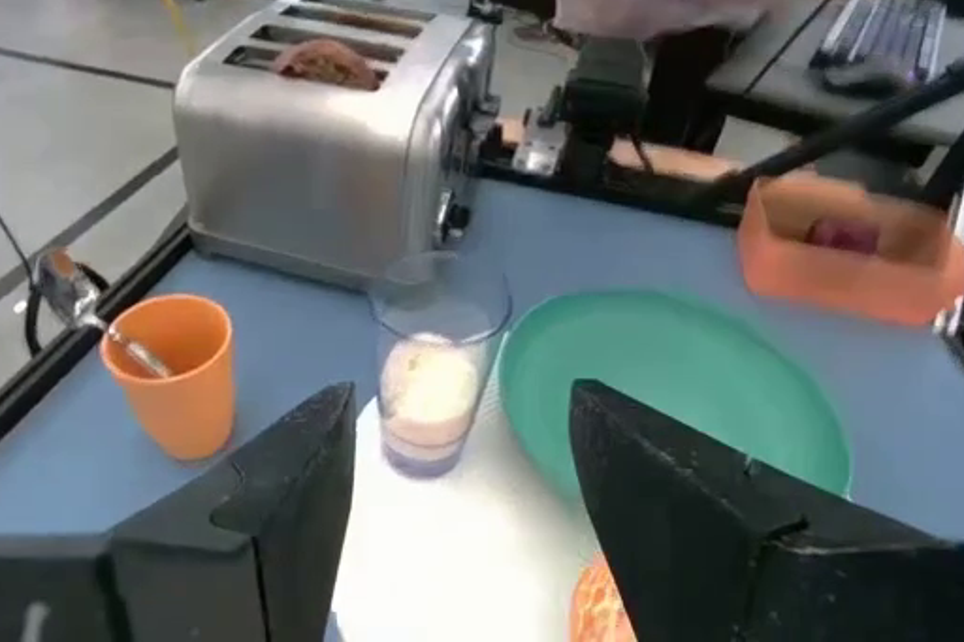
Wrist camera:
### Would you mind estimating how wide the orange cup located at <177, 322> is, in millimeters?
Roughly 69 mm

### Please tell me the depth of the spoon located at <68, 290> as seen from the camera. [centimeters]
Roughly 35.6 cm

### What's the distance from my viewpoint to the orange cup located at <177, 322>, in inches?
Roughly 16.6 in

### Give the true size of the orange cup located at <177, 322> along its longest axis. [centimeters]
Roughly 11.3 cm

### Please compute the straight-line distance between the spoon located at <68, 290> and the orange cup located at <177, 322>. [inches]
Roughly 3.1 in

